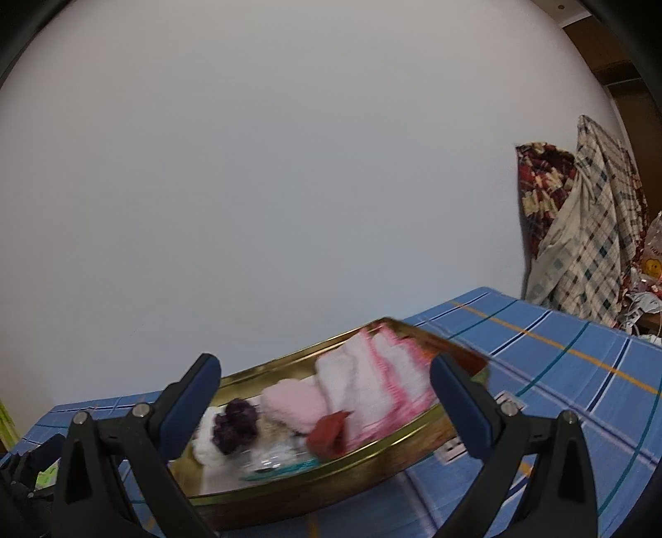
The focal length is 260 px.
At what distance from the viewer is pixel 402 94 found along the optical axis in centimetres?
35.2

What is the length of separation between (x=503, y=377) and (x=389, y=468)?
6.34 inches

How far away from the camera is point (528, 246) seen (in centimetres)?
47.9

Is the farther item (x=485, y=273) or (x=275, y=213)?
(x=485, y=273)

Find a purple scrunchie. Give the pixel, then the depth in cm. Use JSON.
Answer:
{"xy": [235, 421], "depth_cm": 20.4}

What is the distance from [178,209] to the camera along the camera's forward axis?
328 mm

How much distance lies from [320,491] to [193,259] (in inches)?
13.42

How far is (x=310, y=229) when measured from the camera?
1.244 ft

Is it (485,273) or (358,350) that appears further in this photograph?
(485,273)

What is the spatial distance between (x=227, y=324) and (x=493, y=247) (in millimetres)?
543

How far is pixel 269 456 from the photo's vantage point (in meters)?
0.183

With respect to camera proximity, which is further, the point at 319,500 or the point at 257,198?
the point at 257,198

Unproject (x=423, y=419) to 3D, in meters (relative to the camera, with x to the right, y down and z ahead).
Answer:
(0.065, 0.088, 0.137)

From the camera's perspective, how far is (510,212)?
453 millimetres

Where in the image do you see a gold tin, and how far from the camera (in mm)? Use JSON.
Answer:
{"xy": [372, 459], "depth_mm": 127}

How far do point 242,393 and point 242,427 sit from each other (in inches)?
4.17

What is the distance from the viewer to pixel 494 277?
1.549ft

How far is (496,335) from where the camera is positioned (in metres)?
0.278

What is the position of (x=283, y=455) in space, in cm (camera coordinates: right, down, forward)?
(-3.4, 15.1, 18.3)

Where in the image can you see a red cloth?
(328, 431)
